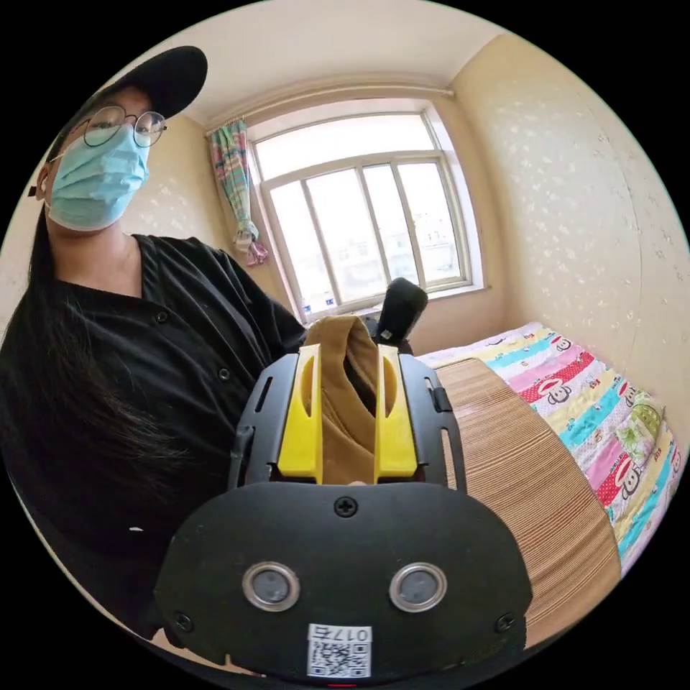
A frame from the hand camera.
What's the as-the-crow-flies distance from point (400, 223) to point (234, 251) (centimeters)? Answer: 165.0cm
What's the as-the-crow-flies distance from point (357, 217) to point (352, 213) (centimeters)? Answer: 6.7cm
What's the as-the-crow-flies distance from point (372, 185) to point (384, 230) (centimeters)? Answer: 48.6cm
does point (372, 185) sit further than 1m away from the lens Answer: yes
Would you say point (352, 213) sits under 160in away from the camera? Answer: yes
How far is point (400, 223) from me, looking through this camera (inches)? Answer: 67.5in
